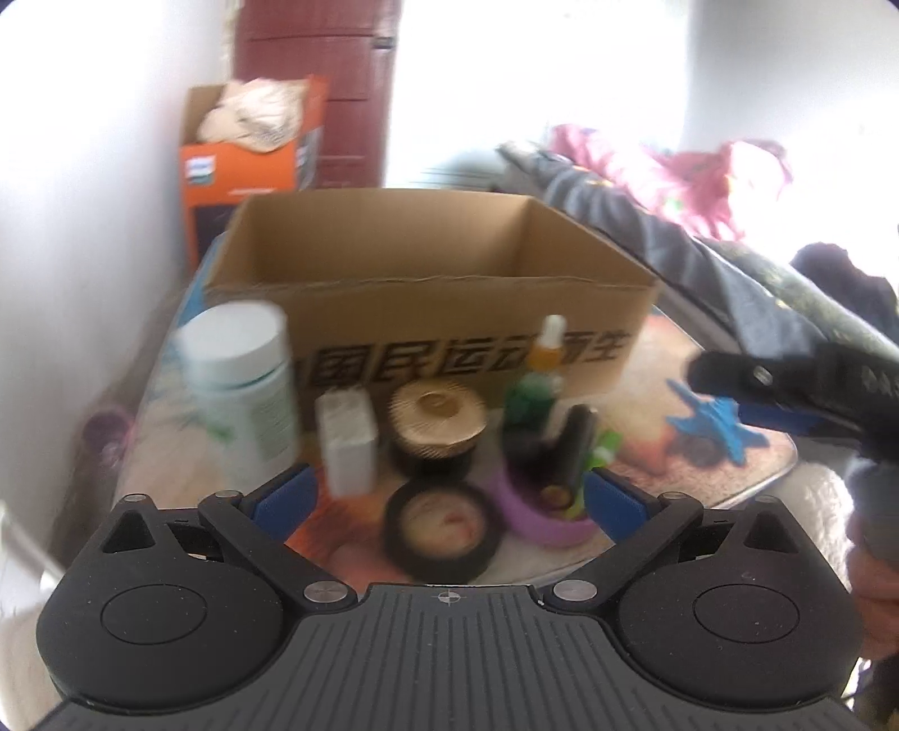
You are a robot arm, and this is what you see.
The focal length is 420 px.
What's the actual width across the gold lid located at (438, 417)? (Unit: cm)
about 5.3 cm

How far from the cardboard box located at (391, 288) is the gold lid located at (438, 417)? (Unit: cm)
about 7.3 cm

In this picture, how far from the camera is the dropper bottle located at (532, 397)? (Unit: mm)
about 251 mm

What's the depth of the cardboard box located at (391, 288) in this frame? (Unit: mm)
about 213 mm

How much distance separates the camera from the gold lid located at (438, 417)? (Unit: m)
about 0.227 m

